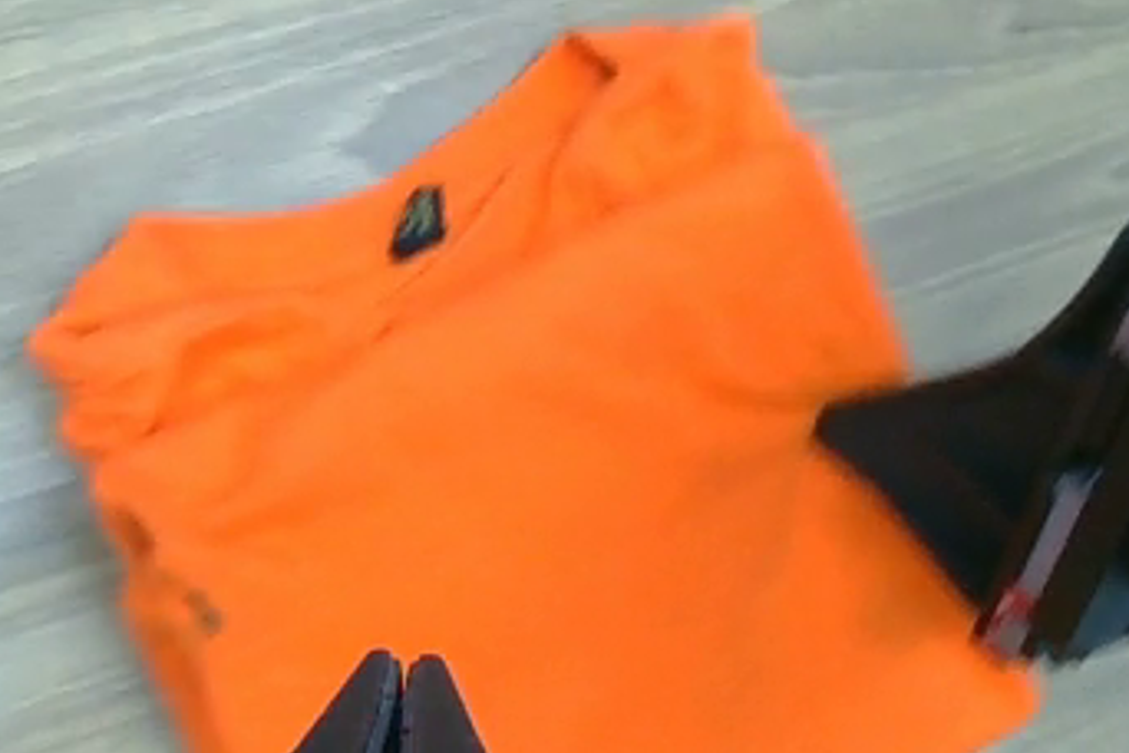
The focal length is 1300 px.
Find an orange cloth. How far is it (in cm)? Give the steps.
Pixel: (506, 450)
Edges: (160, 685), (898, 370)
Size in the image = √((898 − 160)² + (685 − 370)²) = 802 px
Real size ≈ 22.2 cm
Depth = focal length × real size ÷ size in the image = 1300 × 22.2 ÷ 802 = 36.0 cm
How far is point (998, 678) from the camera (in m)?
0.376
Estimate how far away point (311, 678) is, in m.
0.323
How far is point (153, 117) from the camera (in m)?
0.334
